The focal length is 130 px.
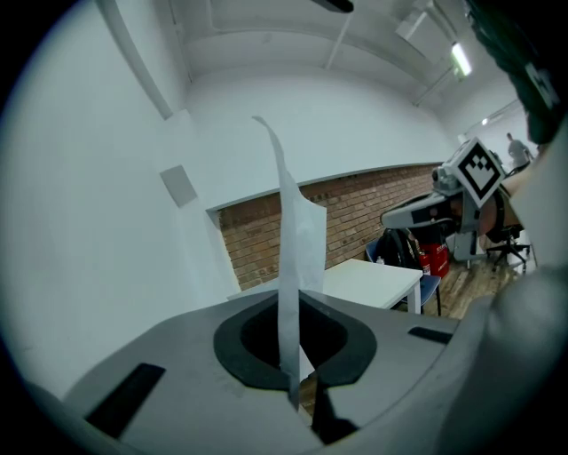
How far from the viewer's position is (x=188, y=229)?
0.697 metres

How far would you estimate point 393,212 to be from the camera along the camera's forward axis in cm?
17.6

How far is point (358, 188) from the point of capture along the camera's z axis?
1119mm

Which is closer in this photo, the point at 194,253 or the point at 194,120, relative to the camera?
the point at 194,253

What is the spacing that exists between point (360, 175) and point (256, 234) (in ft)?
3.577

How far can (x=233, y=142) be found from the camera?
2.747 ft

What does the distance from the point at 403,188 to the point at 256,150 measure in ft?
5.281

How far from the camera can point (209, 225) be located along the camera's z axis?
30.81 inches

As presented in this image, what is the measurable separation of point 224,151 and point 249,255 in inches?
29.91

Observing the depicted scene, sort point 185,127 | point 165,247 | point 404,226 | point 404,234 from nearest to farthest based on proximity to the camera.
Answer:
1. point 404,226
2. point 165,247
3. point 185,127
4. point 404,234

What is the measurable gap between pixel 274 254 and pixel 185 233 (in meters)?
0.607

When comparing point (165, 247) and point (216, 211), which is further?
point (216, 211)

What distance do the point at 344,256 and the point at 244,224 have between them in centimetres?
82.6

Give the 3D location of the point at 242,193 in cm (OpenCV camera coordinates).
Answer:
(-27.6, -20.3, 81.7)

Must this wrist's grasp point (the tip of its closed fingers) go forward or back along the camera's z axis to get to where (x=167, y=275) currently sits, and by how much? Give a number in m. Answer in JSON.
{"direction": "forward", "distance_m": 0.352}

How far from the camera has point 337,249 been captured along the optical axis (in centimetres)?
102.2

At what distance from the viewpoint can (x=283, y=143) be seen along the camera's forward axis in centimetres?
89.3

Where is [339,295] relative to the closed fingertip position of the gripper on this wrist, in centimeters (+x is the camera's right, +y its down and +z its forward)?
(25.2, 29.0, 47.3)

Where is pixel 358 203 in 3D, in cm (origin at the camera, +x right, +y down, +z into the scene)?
(65.1, -19.7, 110.3)

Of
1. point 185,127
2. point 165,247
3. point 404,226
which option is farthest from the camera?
point 185,127

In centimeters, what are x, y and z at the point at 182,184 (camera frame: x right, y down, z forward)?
(-58.9, -23.2, 63.3)

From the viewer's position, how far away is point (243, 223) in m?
0.948

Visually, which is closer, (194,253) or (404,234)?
(194,253)

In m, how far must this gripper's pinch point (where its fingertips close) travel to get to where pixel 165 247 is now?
0.708

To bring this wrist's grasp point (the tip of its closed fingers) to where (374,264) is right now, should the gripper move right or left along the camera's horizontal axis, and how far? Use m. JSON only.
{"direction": "right", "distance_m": 0.553}

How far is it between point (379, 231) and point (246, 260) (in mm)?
1184

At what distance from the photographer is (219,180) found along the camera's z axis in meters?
0.799
